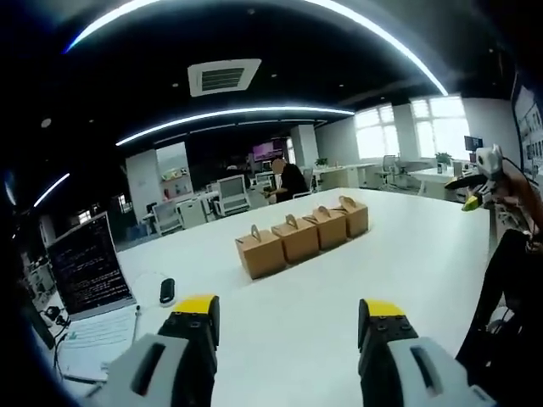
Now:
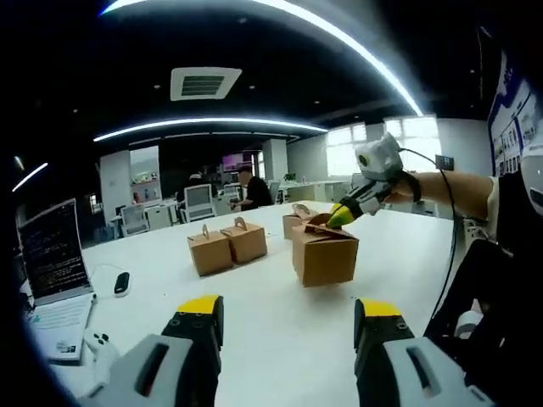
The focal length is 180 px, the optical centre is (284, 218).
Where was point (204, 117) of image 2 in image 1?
[228, 109]
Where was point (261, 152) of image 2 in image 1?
[290, 138]
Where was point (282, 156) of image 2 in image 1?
[311, 141]
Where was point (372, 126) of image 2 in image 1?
[398, 107]
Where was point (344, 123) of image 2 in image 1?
[371, 105]
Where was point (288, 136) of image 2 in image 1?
[316, 121]
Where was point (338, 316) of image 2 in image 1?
hidden
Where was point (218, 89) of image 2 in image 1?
[239, 81]
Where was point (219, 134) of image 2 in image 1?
[245, 124]
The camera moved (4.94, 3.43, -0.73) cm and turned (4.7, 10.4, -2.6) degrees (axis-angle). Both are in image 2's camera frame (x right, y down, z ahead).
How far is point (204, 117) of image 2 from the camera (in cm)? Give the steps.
Same point in image 1: (228, 109)
Lens distortion: too large to triangulate
Estimated depth ≈ 311.0 cm
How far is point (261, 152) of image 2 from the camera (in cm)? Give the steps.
Same point in image 1: (290, 138)
Lens distortion: too large to triangulate
Estimated depth ≈ 641.4 cm
